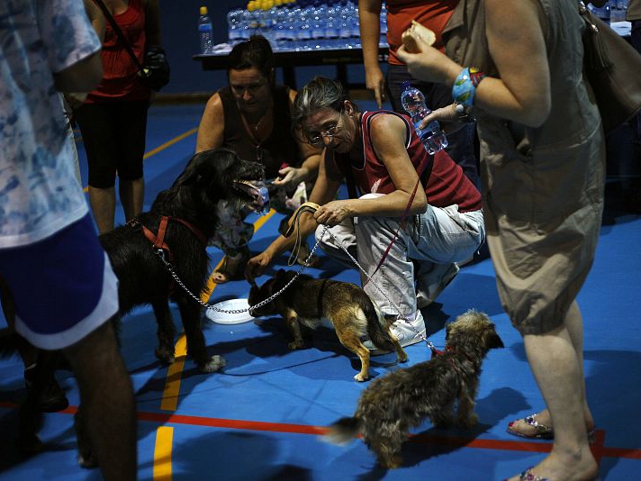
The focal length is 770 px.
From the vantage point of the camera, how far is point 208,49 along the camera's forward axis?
796 cm

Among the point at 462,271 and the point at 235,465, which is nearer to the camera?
the point at 235,465

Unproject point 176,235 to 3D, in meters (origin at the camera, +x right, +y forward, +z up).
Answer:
(-0.63, 3.37, 0.02)

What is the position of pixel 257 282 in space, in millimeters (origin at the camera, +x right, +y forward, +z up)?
(-364, 4491, -244)

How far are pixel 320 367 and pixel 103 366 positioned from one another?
5.46ft

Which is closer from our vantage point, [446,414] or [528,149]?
[528,149]

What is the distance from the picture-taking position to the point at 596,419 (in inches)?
113

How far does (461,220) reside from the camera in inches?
147

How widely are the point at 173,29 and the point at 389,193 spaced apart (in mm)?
7646

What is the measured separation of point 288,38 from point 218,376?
4885mm

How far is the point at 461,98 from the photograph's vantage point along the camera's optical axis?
6.74 feet

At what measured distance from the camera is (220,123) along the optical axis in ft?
14.4

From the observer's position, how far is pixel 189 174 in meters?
3.40

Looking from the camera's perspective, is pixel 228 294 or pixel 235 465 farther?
pixel 228 294

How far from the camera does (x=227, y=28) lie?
9989 mm

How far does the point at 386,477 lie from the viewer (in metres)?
2.63

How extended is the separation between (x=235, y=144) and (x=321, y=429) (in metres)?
2.10

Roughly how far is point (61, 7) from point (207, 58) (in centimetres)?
548

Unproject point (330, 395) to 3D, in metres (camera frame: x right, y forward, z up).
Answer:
(0.04, 3.22, -0.65)

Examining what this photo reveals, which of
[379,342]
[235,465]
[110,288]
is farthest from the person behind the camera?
[379,342]

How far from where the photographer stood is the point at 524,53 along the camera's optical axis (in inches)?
76.0

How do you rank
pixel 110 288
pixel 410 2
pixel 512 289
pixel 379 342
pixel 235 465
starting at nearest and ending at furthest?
1. pixel 110 288
2. pixel 512 289
3. pixel 235 465
4. pixel 379 342
5. pixel 410 2

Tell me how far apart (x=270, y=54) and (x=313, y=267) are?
4.14 feet
